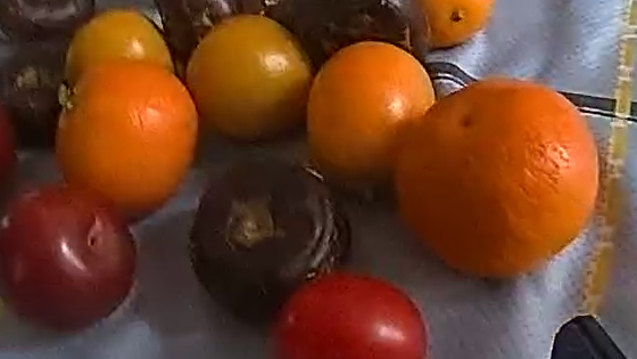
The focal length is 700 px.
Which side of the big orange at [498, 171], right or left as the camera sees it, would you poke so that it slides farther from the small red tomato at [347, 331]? left
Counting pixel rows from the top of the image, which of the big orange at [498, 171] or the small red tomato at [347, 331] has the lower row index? the big orange
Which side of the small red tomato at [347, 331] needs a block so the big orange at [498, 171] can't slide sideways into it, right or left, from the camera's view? right
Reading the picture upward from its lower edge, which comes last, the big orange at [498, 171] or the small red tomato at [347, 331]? the big orange
